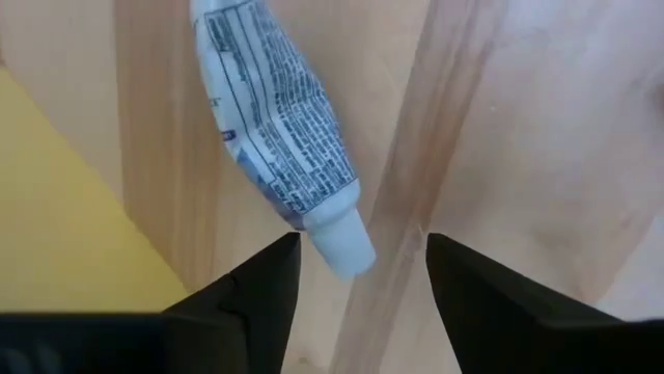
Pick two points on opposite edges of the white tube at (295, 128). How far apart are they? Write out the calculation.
Real span: about 3.0 cm
Edges: (232, 155), (333, 113)
Span in the image = sqrt((333 - 232)^2 + (155 - 113)^2) = 109 px
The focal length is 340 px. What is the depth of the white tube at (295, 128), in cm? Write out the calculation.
Distance = focal length * real span / span in the image = 340 * 3.0 / 109 = 9.4 cm
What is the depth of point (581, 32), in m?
0.09
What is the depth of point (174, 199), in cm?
12.5
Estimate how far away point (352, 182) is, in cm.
9.8
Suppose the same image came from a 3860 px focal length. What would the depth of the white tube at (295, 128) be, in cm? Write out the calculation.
Distance = focal length * real span / span in the image = 3860 * 3.0 / 109 = 106.2 cm
